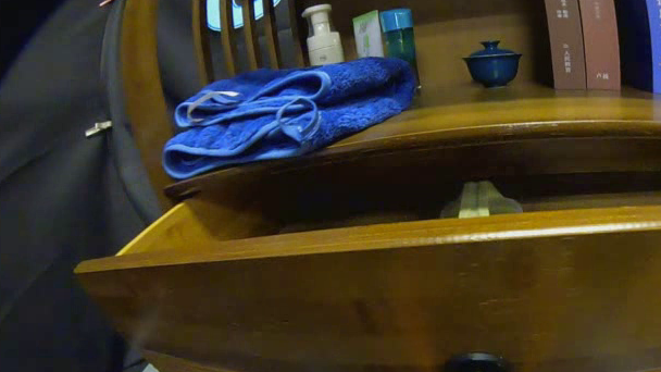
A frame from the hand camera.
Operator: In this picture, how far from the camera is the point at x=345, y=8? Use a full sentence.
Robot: The point at x=345, y=8 is at a depth of 0.517 m.
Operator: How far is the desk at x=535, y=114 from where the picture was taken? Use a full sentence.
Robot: Measured from the camera, the desk at x=535, y=114 is 0.194 m away.
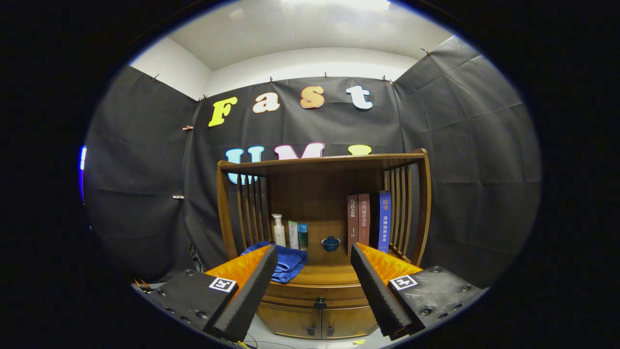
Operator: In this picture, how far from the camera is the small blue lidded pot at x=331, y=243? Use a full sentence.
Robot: The small blue lidded pot at x=331, y=243 is at a depth of 0.566 m.
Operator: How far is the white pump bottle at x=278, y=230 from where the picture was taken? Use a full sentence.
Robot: Measured from the camera, the white pump bottle at x=278, y=230 is 0.594 m away.
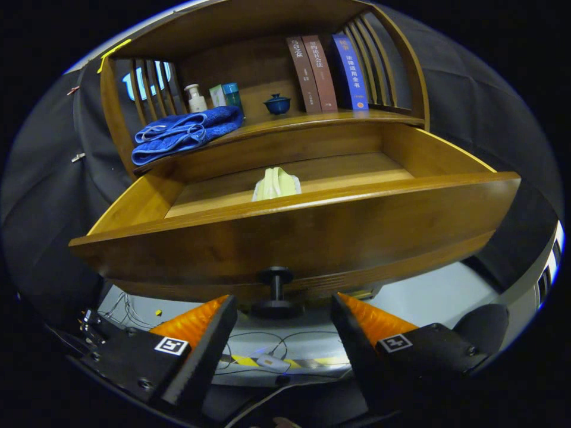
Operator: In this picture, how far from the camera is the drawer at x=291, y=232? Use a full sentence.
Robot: The drawer at x=291, y=232 is at a depth of 0.108 m.
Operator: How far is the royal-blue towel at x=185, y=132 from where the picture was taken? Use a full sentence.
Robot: Measured from the camera, the royal-blue towel at x=185, y=132 is 0.247 m away.
